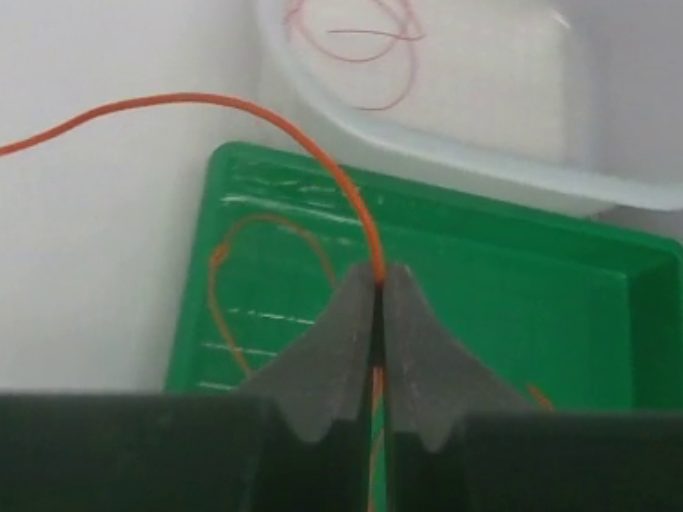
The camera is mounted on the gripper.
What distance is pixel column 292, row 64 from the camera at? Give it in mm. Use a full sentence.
The distance between the lens and pixel column 292, row 64 is 409 mm.
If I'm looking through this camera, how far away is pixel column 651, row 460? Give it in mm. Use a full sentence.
The range from the camera to pixel column 651, row 460 is 32 mm.
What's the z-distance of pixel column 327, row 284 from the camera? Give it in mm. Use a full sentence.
The camera is separated from pixel column 327, row 284 by 536 mm.
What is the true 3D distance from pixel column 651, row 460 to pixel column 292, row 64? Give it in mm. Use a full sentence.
The straight-line distance between pixel column 651, row 460 and pixel column 292, row 64 is 398 mm.
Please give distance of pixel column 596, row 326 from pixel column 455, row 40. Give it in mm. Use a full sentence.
The distance from pixel column 596, row 326 to pixel column 455, row 40 is 287 mm.
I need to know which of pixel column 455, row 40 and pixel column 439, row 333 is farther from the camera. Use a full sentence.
Of pixel column 455, row 40 and pixel column 439, row 333, the one farther from the camera is pixel column 455, row 40.
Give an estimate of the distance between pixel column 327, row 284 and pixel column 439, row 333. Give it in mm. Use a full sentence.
distance from pixel column 327, row 284 to pixel column 439, row 333 is roughly 433 mm
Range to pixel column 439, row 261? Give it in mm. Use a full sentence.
Measured from the camera, pixel column 439, row 261 is 572 mm away.
